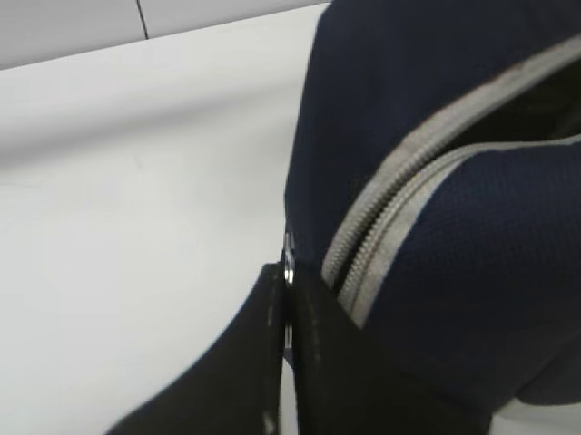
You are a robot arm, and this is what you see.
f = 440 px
From the viewpoint of this photo, the point at <29, 371> is 10.6 inches away.
The point at <133, 257> is farther from the camera than the point at <132, 394> by 3.2 inches.
From the camera's viewpoint, the closer of the point at <160, 340> and the point at <66, 25> is the point at <160, 340>.
From the viewpoint, the point at <24, 370> is farther than the point at <500, 193> by approximately 6.5 inches.
The point at <24, 370> and the point at <66, 25> sit about 20.0 inches from each other.
In the real scene, the point at <29, 371> and the point at <132, 394> are separated by 2.7 inches, point to point.
